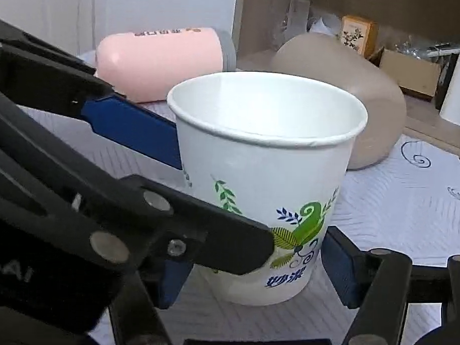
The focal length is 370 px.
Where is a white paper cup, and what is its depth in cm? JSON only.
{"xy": [265, 142], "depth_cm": 9.4}
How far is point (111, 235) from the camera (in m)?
0.060
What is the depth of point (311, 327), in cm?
15.1
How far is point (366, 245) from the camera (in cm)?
20.1
